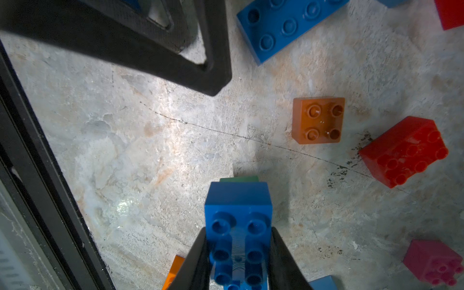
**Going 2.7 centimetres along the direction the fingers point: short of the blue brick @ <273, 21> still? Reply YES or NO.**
YES.

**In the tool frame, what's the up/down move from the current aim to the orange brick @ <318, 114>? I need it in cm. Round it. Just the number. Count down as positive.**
-5

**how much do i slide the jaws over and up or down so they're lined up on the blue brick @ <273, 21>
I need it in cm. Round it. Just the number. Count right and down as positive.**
[2, -11]

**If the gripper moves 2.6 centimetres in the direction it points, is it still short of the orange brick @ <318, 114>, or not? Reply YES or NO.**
YES.

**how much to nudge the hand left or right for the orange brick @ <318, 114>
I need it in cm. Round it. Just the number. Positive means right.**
6

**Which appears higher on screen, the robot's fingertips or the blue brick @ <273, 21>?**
The blue brick @ <273, 21>.

